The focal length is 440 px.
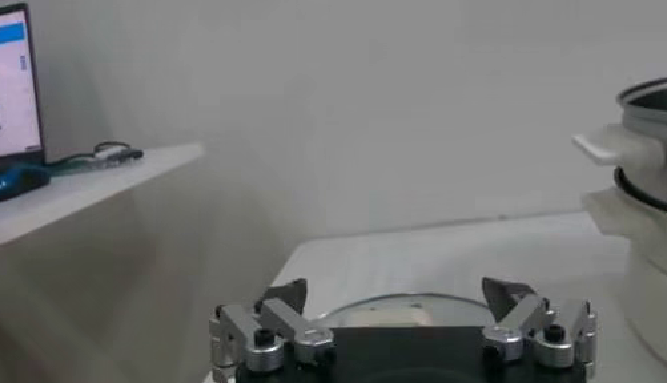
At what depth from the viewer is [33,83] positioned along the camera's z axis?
696mm

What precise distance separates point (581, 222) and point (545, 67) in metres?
0.239

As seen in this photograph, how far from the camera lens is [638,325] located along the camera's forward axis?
37.1 cm

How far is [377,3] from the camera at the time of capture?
643mm

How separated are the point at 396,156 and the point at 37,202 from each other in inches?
18.62

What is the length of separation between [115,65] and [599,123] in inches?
31.07

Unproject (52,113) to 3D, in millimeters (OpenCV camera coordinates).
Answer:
(-498, -139, 819)

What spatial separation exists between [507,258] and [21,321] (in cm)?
99.4

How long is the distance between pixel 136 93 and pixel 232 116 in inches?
6.81

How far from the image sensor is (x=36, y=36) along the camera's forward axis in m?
0.781

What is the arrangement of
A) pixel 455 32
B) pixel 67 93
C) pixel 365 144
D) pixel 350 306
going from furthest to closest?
pixel 67 93, pixel 365 144, pixel 455 32, pixel 350 306

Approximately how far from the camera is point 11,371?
3.389 ft

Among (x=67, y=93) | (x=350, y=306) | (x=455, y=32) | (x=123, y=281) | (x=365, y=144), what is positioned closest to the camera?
(x=350, y=306)

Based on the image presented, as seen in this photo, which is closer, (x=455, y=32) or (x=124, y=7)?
(x=455, y=32)

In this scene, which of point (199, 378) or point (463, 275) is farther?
point (199, 378)

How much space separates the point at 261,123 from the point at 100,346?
2.001 ft

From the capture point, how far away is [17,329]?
989 mm

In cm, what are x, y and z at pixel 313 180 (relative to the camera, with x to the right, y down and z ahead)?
(-3.2, -1.9, 75.0)

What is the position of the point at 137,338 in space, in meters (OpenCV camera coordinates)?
(-0.396, 0.299, 0.931)

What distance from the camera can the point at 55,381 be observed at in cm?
101.5

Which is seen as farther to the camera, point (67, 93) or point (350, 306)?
point (67, 93)

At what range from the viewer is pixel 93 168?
57.9 centimetres

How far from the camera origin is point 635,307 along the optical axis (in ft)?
1.207
